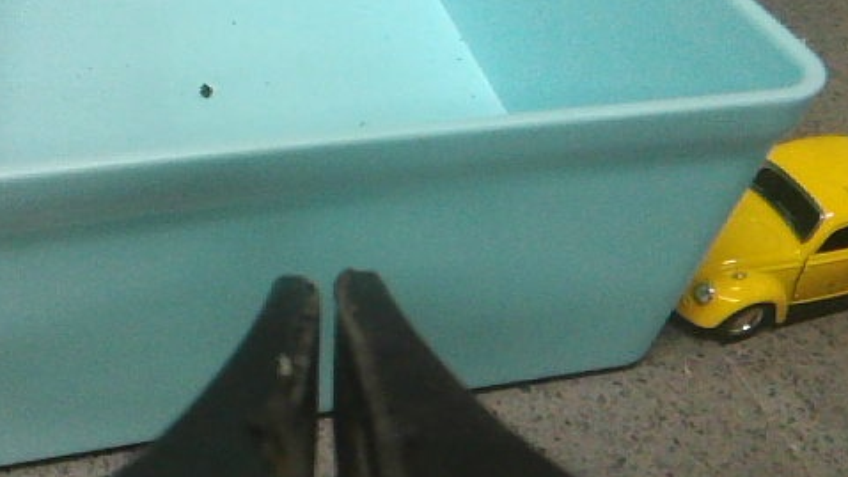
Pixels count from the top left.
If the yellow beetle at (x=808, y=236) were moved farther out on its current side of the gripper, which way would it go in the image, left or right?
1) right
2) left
1)

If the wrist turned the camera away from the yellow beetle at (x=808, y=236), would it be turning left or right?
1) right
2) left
2)

